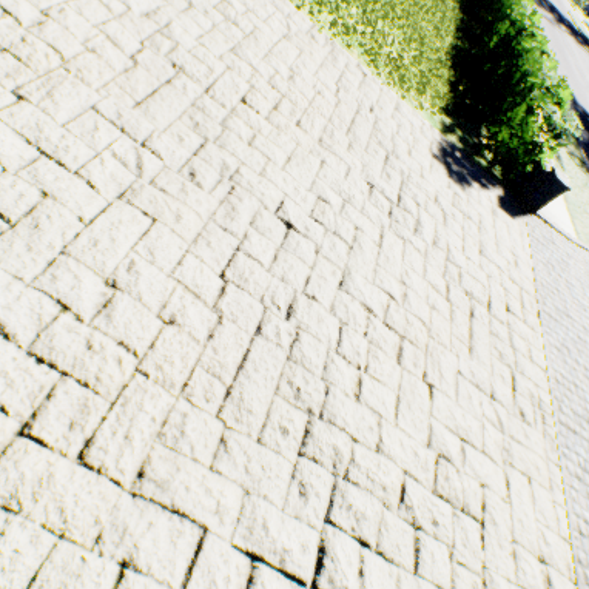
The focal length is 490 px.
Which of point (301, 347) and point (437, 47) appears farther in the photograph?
point (437, 47)

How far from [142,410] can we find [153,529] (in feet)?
2.51

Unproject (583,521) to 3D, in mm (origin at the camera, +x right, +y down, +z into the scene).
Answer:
(3437, 2655, 5954)

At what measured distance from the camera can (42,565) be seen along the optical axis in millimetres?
3073

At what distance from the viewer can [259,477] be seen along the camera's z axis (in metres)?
4.02

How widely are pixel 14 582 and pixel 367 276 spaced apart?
4220mm

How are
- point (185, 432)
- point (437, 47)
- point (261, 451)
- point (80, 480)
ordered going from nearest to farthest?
point (80, 480) < point (185, 432) < point (261, 451) < point (437, 47)

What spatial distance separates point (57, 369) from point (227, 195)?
8.23 ft

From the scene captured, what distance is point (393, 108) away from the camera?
897cm

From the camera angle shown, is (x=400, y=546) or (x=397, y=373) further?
(x=397, y=373)

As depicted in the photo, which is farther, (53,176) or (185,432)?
(53,176)

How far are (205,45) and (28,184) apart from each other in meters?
3.59

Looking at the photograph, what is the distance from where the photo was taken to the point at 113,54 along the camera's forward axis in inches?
212

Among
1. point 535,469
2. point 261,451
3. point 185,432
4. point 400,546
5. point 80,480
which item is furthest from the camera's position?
point 535,469

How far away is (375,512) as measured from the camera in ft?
14.6

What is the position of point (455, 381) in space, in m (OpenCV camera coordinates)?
(1.94, 1.01, 5.93)

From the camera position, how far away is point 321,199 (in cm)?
623

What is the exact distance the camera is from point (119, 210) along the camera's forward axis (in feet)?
14.6

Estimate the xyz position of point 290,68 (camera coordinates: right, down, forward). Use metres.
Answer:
(-0.05, -3.61, 7.49)

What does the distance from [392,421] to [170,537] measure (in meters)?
2.39

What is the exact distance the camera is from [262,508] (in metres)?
3.92

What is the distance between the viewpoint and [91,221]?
4259 millimetres

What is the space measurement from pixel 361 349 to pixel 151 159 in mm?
2915
